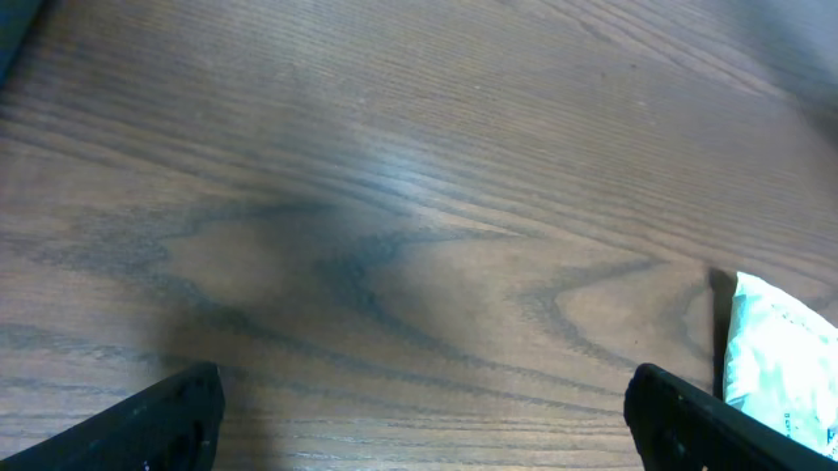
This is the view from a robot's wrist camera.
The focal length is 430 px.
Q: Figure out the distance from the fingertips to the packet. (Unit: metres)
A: 0.270 m
